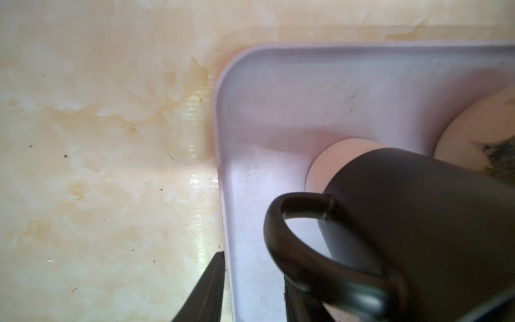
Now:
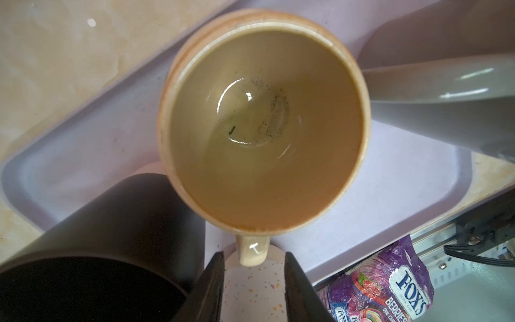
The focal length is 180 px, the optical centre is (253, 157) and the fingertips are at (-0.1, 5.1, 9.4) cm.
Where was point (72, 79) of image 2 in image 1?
[371, 7]
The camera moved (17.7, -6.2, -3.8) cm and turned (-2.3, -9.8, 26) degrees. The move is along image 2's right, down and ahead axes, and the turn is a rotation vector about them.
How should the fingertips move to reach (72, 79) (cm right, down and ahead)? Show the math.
In image 1: (371, 7)
Lens distortion: small
Without the rotation = (371, 7) rotated by (2.3, 9.8, -26) degrees = (329, -72)
Shift in x = 329 - 72 = 257 px
Pixels from centre = 329 - 253 = 76 px
Depth = (focal length * move right - pixels from centre * move ahead) / shift = (180 * 17.7 - 76 * (-3.8)) / 257 = (3186 - (-288.8)) / 257 = 3474.8 / 257 = 13.5 cm
Right of the camera ≈ -13.6 cm
Down from the camera ≈ -5.5 cm
From the fingertips = (right, down, depth) - fingertips = (-13.6, -5.5, 13.5) - (-0.1, 5.1, 9.4) = (-13.5, -10.6, 4.1) cm
Between the fingers? no
